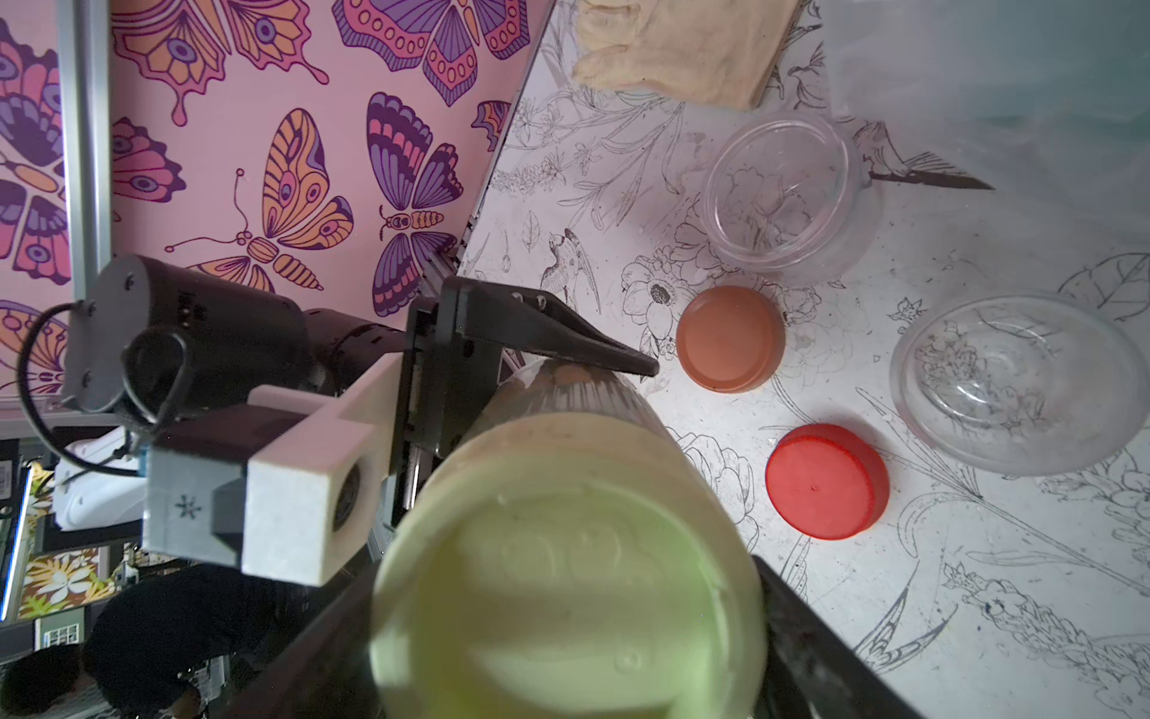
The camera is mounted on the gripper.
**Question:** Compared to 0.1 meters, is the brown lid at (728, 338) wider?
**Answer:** no

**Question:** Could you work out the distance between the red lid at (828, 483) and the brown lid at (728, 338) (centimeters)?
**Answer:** ~11.6 centimeters

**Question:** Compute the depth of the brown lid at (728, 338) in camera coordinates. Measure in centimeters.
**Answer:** ~32.5 centimeters

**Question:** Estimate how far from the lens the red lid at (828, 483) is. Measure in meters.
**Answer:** ~0.267 meters

